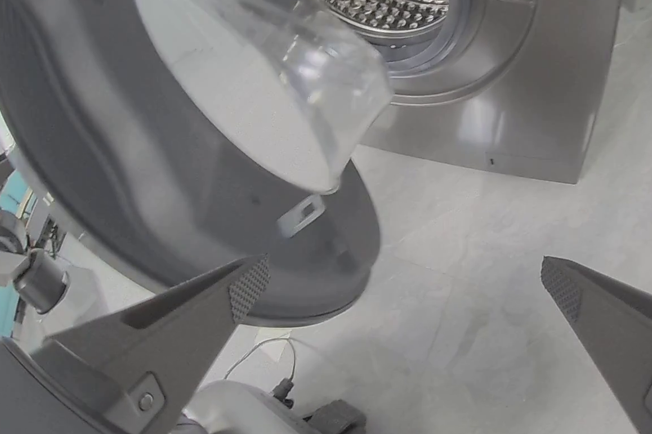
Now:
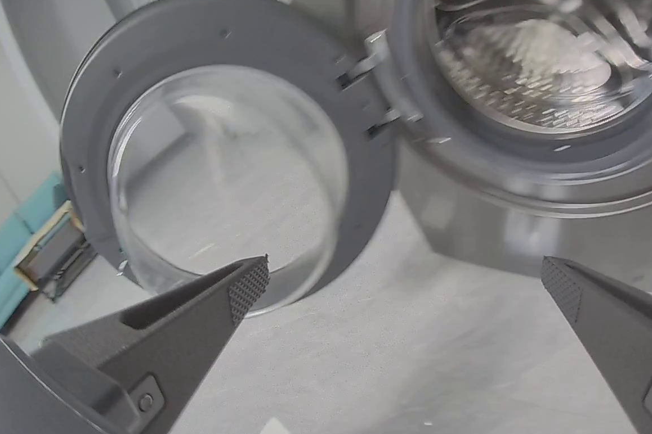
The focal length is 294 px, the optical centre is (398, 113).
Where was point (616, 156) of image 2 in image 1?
[420, 57]
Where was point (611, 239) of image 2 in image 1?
[451, 125]
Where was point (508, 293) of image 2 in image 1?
[396, 170]
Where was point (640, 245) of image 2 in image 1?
[477, 133]
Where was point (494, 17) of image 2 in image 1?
out of view
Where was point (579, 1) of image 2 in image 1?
out of view
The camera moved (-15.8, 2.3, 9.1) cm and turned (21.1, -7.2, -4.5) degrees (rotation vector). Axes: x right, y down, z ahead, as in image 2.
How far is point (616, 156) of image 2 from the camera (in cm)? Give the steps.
Same point in image 1: (420, 57)
Lens distortion: too large to triangulate
Estimated depth ≈ 26.7 cm
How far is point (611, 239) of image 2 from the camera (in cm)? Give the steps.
Same point in image 1: (451, 125)
Lens distortion: too large to triangulate
Estimated depth ≈ 33.3 cm
